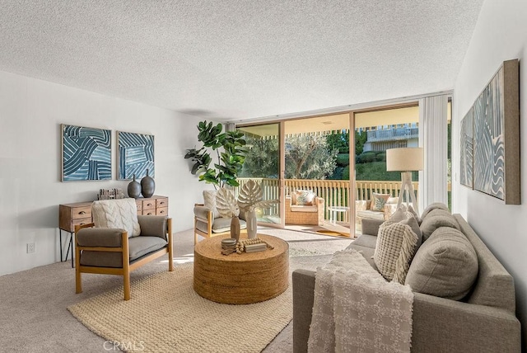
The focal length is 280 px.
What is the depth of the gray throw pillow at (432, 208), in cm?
282.0
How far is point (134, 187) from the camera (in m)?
4.262
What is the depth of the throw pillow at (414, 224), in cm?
202.1
